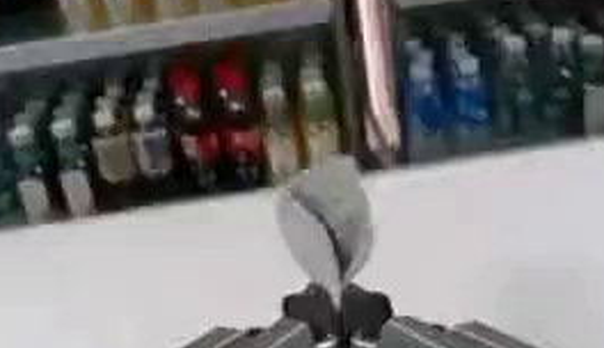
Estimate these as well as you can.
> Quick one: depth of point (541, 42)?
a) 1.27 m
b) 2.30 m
a
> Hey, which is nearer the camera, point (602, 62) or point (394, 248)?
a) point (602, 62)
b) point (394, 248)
b
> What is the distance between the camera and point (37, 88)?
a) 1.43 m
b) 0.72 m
a
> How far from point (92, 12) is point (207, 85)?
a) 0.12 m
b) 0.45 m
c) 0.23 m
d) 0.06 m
c
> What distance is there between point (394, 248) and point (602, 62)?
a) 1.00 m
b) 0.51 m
a
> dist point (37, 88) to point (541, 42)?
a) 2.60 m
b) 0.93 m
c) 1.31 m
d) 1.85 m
b
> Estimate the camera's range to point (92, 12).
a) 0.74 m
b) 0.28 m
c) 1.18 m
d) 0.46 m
c
